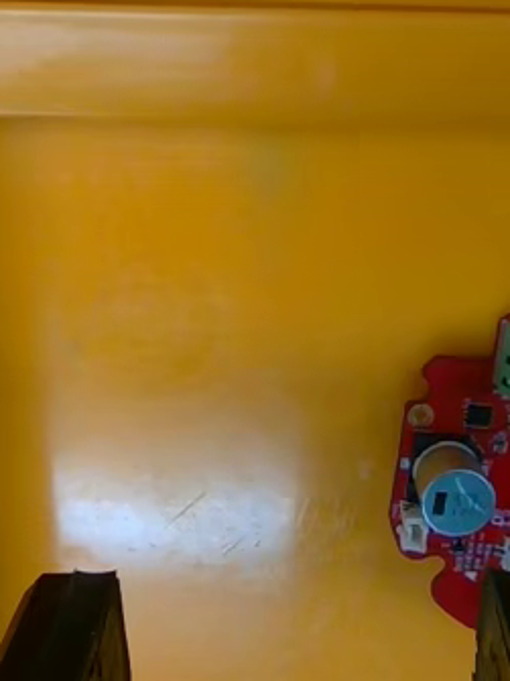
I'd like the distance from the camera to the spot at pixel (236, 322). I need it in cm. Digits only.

18.9

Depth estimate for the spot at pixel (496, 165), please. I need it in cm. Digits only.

16.8

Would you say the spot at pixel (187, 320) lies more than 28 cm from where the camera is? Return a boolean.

false

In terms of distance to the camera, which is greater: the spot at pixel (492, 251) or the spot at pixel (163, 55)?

spot at pixel (492, 251)

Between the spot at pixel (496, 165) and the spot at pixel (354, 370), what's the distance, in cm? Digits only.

5.9

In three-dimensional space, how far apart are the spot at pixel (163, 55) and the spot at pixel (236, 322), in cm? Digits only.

9.5

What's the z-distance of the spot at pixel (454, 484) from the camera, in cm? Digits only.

17.6

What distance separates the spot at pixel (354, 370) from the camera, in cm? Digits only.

19.3

